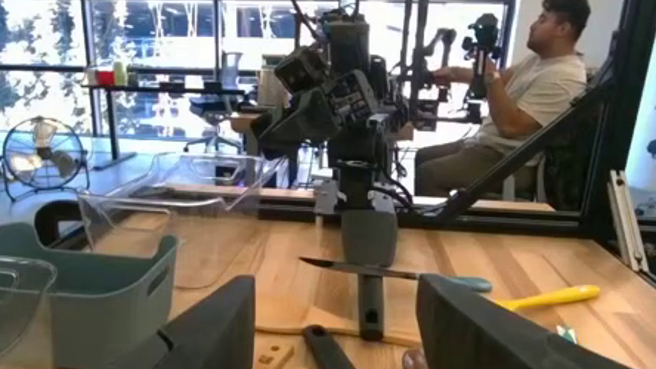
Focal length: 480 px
Along the camera's viewing axis, pixel column 652, row 250 is 74.7 cm out.
Compared with pixel column 346, row 170, pixel column 74, row 64 is farther from the lens by 354.6 cm.
The depth of pixel column 39, row 217 is 65.8 cm.
The front-to-back separation from pixel column 269, row 353 back to pixel column 198, row 298 is 10.7 cm.
Pixel column 48, row 149 appears at a camera distance of 354.7 cm.
Taking depth into account, pixel column 346, row 170 and pixel column 48, row 149 are 358.9 cm apart.
